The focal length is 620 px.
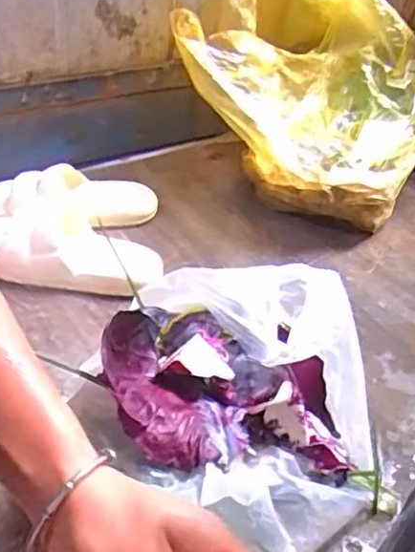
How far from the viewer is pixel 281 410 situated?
54.1cm

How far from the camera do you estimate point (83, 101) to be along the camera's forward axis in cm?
90.8

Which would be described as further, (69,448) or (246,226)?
(246,226)

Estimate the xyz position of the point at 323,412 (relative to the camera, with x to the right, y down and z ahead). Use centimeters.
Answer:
(11.7, 13.7, 62.3)

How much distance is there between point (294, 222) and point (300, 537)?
1.708 feet

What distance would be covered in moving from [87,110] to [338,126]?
390mm

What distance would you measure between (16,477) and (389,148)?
2.653 ft

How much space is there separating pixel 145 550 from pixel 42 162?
0.716 metres

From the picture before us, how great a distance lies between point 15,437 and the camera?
31.6 cm

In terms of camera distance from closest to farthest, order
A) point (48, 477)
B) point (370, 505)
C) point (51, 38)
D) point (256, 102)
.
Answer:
point (48, 477) → point (370, 505) → point (51, 38) → point (256, 102)

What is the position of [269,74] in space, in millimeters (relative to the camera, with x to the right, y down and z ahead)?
(91, -299, 908)

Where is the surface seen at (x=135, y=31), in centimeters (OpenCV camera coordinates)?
(-10.4, -35.5, 89.4)

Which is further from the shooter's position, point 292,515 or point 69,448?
point 292,515

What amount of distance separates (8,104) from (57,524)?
686 millimetres

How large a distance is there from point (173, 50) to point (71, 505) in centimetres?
80.5

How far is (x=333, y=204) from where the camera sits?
871 mm

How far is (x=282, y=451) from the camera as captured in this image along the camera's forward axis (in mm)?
546

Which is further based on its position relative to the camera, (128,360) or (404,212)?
(404,212)

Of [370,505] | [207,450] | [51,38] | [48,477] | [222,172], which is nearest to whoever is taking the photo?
[48,477]

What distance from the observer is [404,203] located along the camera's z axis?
100.1 centimetres

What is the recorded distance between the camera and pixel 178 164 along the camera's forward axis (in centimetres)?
104.8

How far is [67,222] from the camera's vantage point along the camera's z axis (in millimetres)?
820

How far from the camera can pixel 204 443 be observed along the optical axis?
50.0 centimetres
